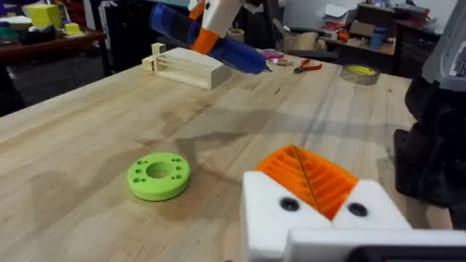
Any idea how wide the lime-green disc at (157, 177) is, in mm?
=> 85mm
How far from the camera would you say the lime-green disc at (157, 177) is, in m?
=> 0.397m
